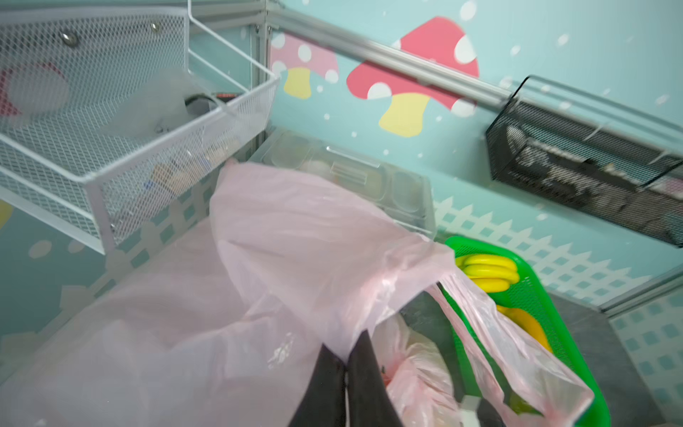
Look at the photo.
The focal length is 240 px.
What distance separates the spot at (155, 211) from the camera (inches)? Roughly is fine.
I'd say 9 in.
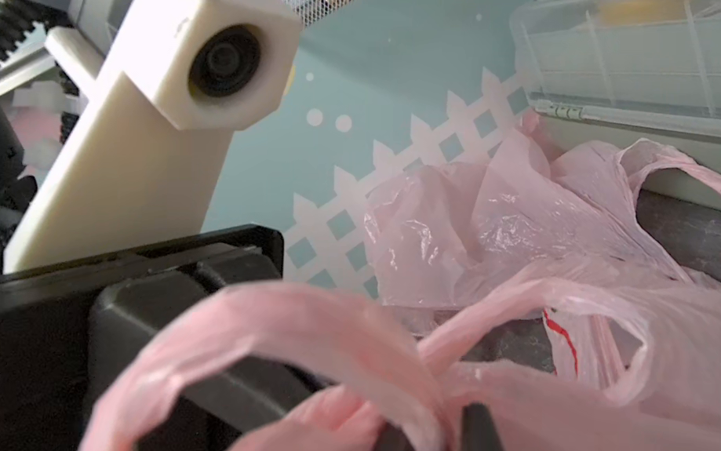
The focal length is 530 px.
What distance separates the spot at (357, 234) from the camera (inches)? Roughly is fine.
I'd say 28 in.
